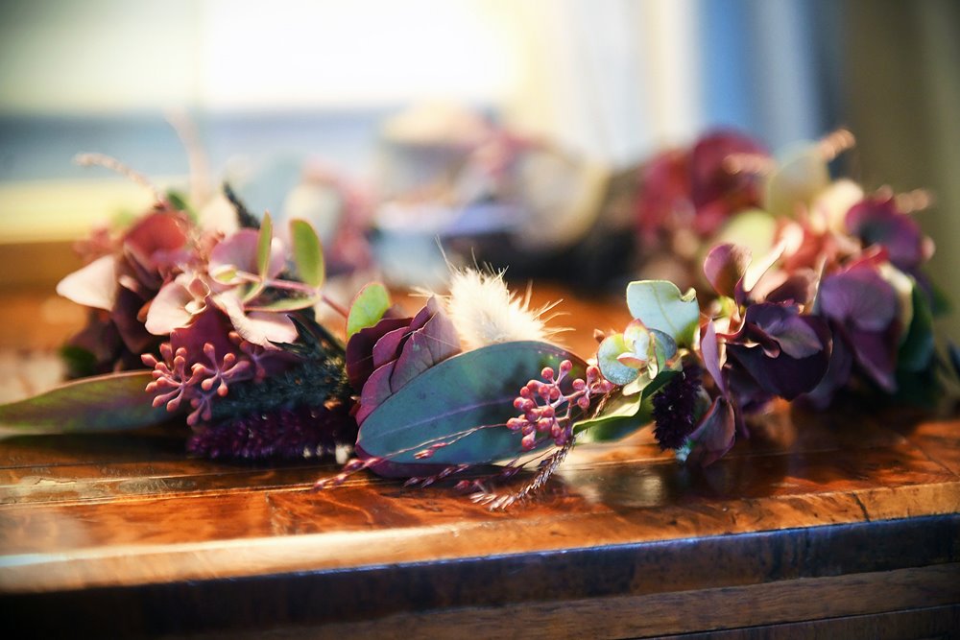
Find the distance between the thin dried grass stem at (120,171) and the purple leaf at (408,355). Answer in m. 0.110 meters
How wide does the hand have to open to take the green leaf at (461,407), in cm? 2.9 centimeters
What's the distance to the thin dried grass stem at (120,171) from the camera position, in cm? 35.2 centimeters
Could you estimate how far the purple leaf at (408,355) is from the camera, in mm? 313 millimeters
